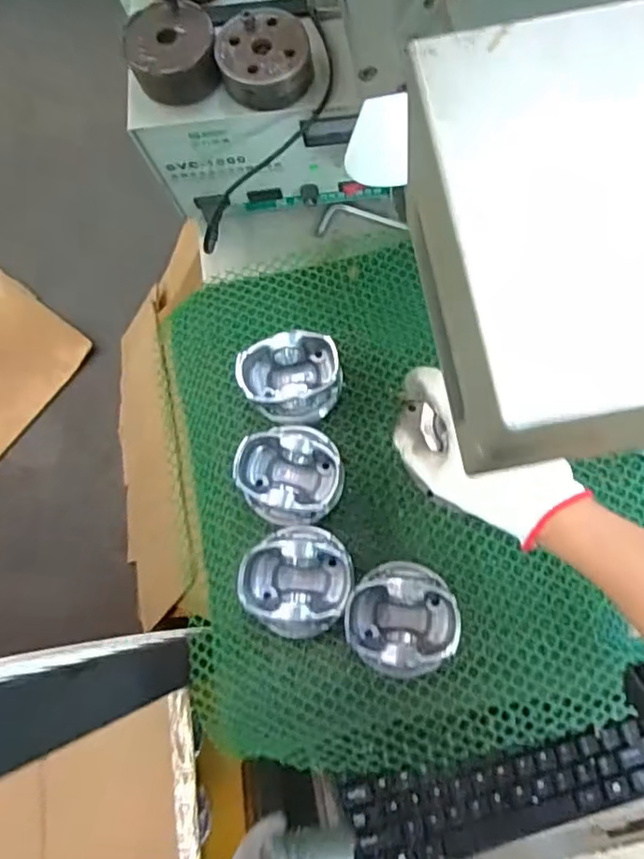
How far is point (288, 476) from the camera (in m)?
0.495
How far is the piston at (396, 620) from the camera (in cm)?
47.8
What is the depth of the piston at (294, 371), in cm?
54.7
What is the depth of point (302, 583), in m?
0.468
